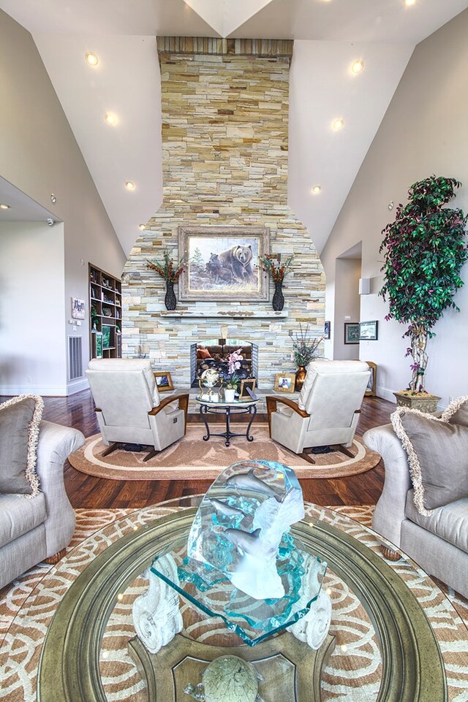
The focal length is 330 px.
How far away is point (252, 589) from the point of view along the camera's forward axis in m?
0.86

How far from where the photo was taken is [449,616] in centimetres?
85

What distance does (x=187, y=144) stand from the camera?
5.25m

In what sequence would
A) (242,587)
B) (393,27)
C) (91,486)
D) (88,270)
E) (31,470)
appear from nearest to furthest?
(242,587) → (31,470) → (91,486) → (393,27) → (88,270)

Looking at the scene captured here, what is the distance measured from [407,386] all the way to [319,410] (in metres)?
3.18

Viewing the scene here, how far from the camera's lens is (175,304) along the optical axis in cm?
529

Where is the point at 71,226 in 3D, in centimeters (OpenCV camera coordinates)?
(-316, -243, 633)

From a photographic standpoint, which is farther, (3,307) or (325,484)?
(3,307)

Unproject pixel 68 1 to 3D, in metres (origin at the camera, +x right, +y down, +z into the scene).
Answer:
(-2.10, -4.43, 4.13)

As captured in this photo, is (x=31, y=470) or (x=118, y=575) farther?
(x=31, y=470)

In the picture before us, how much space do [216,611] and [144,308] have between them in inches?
192

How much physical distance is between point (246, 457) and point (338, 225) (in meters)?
7.29

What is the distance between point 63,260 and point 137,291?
6.09 feet

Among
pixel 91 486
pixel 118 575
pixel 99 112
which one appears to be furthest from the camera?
pixel 99 112

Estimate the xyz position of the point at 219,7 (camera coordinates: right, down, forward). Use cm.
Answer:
(-20, -464, 440)

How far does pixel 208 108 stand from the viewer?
17.1ft

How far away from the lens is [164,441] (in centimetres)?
319

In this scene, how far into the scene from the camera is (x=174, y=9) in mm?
4258

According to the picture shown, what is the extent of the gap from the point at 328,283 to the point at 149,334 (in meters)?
6.16

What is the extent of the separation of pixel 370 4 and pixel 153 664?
6598 millimetres

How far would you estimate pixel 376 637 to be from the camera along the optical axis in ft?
2.79

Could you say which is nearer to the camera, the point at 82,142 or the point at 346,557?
the point at 346,557

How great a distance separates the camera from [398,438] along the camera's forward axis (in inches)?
64.3
